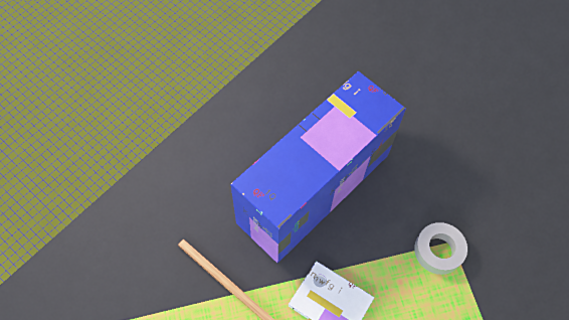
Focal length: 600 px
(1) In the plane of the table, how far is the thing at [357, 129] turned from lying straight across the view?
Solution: about 46°
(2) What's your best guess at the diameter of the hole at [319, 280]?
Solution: about 0.016 m
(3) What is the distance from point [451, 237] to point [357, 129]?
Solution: about 0.184 m
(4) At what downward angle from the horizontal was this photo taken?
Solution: about 63°
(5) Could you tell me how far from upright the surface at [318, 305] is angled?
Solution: about 90°
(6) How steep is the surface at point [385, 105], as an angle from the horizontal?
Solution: about 0°
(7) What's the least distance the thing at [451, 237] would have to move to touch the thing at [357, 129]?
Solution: about 0.100 m
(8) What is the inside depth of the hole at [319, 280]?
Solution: about 0.008 m
